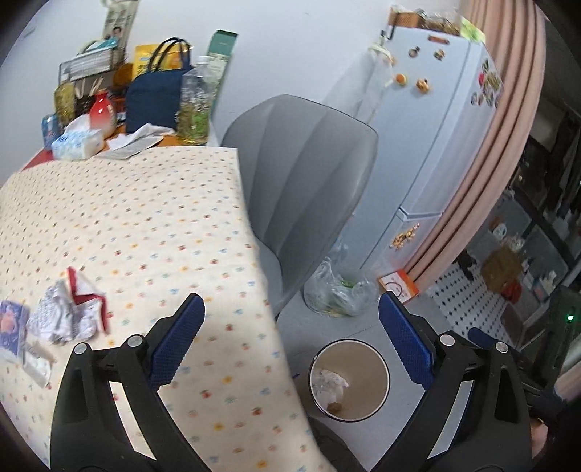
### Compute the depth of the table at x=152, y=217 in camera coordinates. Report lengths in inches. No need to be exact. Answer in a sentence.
The table at x=152, y=217 has a depth from the camera of 11 in.

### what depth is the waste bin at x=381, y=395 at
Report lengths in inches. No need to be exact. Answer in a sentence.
The distance between the camera and the waste bin at x=381, y=395 comes out to 18 in.

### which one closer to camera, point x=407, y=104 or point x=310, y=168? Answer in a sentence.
Checking point x=407, y=104 against point x=310, y=168, the one with less depth is point x=310, y=168.

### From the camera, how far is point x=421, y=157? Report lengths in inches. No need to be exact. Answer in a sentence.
Along the camera's viewing axis, point x=421, y=157 is 30 in out.

